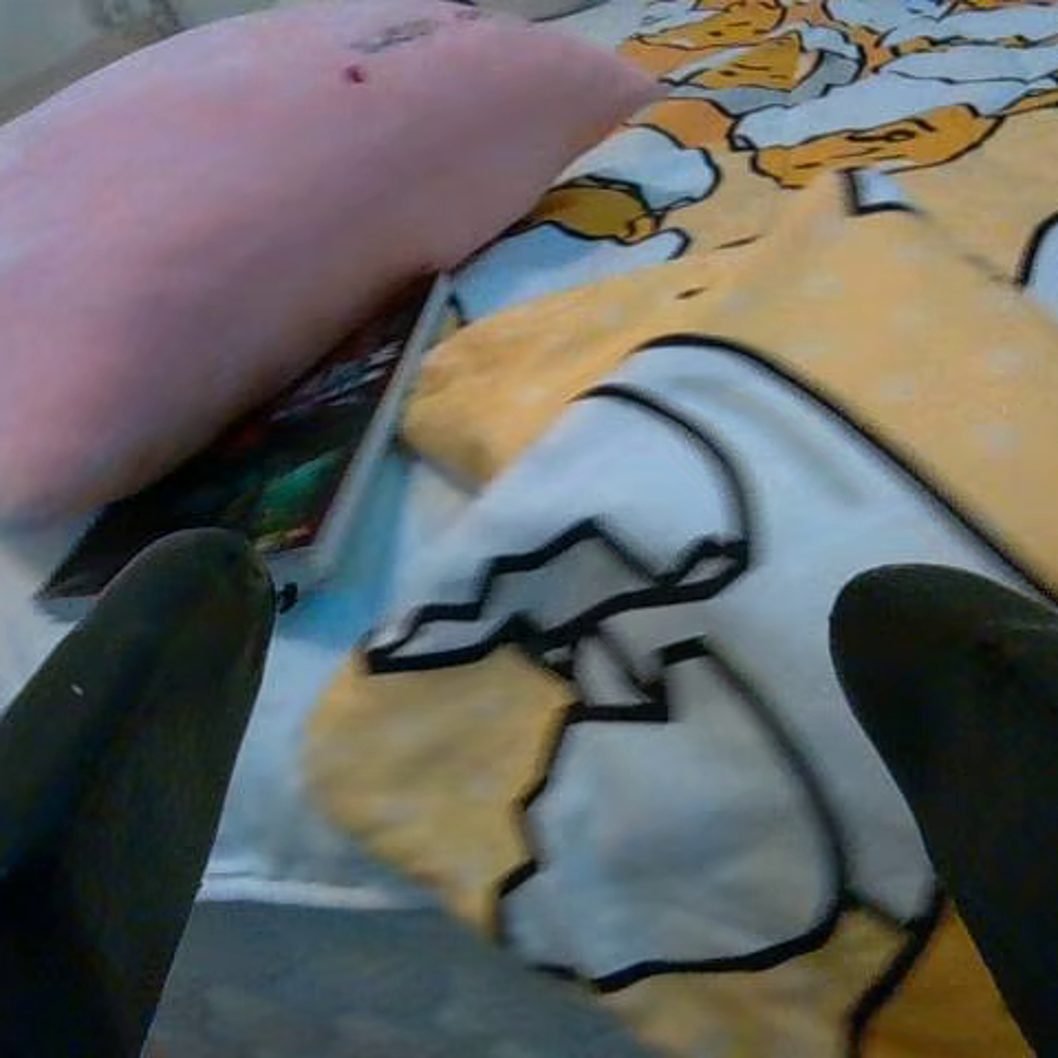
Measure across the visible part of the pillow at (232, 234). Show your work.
Physical span ≈ 16.0 cm
Edge pixels: (112, 66), (319, 354)
Apparent span = sqrt((319 - 112)^2 + (354 - 66)^2) = 355 px
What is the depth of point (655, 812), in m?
0.23
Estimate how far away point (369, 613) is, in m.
0.30
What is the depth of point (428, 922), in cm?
27.0
